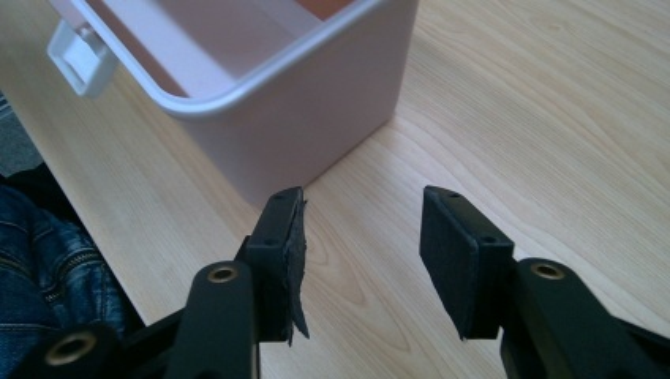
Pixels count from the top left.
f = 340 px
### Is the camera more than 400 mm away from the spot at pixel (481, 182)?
no

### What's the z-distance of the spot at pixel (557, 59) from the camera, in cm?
roughly 30.5 cm

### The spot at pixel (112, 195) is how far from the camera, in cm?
roughly 27.3 cm

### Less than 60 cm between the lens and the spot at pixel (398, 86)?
yes

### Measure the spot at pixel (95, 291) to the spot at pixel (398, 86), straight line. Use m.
roughly 0.270 m

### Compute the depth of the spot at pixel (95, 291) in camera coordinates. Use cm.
roughly 25.3 cm

